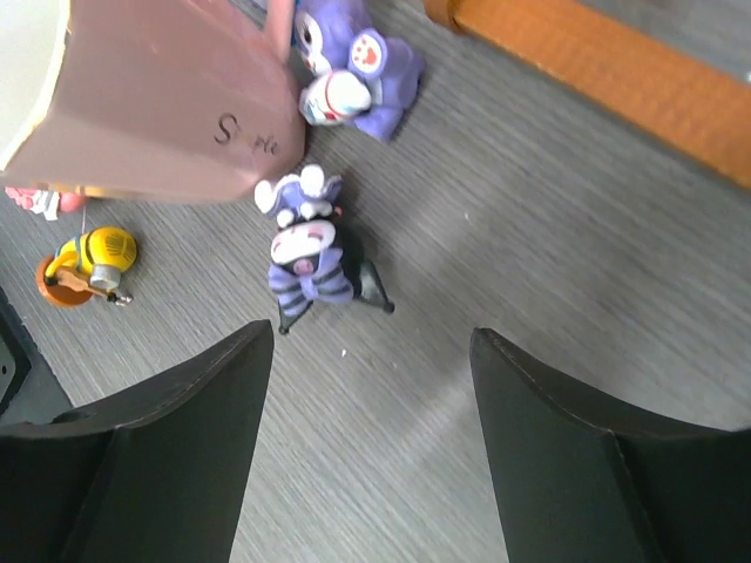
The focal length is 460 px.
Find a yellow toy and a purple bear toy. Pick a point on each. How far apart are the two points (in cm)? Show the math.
Yellow toy: at (87, 266), depth: about 24.1 cm
Purple bear toy: at (337, 38), depth: about 15.9 cm
Gap across the image: about 15.9 cm
Depth gap = 24.1 - 15.9 = 8.2 cm
Straight-line distance = sqrt(gap across the image^2 + depth gap^2) = sqrt(15.9^2 + 8.2^2) = 17.9 cm
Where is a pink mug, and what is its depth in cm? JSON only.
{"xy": [162, 100], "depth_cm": 12.6}
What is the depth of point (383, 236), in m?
0.189
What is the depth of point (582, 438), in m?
0.068
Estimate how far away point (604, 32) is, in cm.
12.9
